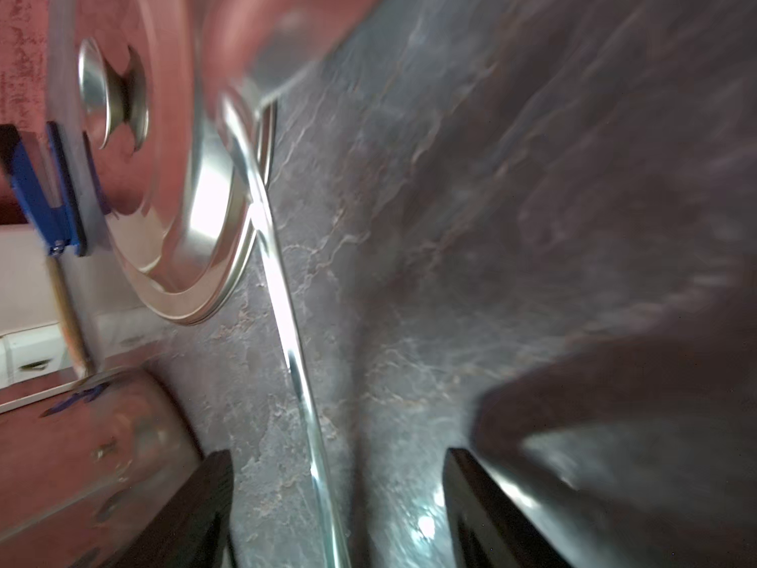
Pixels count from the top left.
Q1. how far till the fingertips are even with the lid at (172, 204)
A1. 11.4 centimetres forward.

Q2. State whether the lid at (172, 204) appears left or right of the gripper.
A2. From what I can see, left.

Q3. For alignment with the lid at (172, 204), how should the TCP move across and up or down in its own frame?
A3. Move the gripper 8.7 centimetres left and 3.9 centimetres up.

